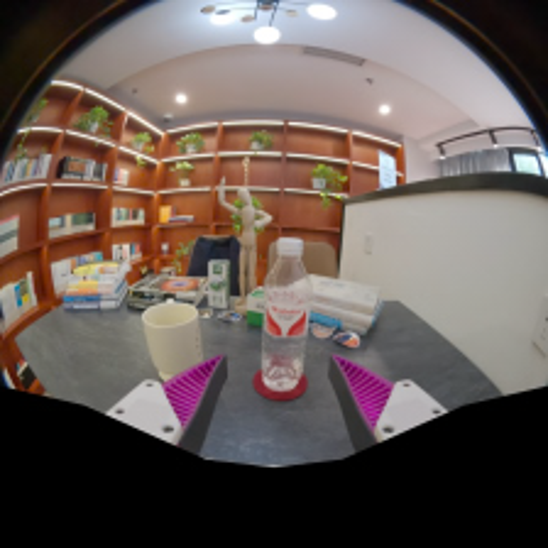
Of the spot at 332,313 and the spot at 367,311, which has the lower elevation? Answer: the spot at 332,313
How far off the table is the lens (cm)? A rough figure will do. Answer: around 25 cm
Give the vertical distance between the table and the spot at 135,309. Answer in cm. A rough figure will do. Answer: around 0 cm
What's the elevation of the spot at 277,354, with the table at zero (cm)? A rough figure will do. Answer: around 8 cm
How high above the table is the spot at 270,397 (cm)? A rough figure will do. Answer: around 0 cm
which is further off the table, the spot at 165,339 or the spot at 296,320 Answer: the spot at 296,320
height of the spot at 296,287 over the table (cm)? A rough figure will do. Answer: around 17 cm
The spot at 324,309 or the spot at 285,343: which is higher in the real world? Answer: the spot at 285,343
